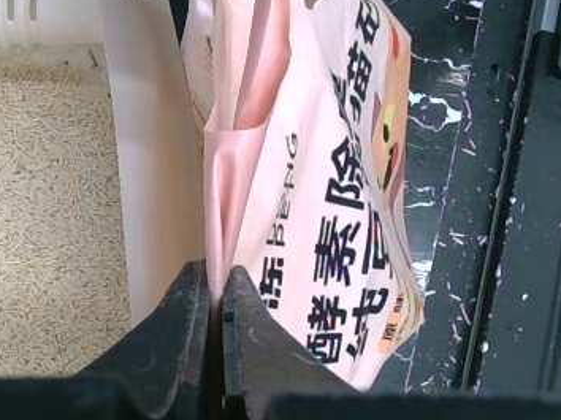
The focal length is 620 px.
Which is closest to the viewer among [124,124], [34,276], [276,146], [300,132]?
[276,146]

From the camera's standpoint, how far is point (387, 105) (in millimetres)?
273

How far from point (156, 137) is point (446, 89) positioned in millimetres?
235

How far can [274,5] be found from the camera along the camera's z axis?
0.133 meters

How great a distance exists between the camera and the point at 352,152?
0.207 meters

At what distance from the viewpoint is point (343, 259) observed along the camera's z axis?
8.20 inches

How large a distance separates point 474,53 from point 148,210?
299 mm

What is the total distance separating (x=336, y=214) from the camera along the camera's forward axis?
0.202 m

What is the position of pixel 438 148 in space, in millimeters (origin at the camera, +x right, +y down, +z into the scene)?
(106, -42, 430)

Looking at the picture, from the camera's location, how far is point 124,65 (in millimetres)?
295

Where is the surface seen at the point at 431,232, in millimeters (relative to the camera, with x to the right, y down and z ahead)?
(100, 15, 423)

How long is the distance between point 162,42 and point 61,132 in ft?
0.364

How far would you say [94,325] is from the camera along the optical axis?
37.7 centimetres

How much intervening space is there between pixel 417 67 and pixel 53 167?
255 millimetres

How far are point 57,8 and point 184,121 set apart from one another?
9.2 centimetres

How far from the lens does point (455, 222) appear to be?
17.32 inches

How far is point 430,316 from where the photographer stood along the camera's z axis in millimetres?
428

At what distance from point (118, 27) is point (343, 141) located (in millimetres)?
160

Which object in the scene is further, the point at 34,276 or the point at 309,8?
the point at 34,276

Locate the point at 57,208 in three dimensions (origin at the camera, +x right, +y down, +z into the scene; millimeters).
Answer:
(-140, -1, 378)

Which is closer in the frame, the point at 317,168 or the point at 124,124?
the point at 317,168

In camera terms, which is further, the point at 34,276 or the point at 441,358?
the point at 441,358

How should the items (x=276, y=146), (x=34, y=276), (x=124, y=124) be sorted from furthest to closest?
(x=34, y=276)
(x=124, y=124)
(x=276, y=146)
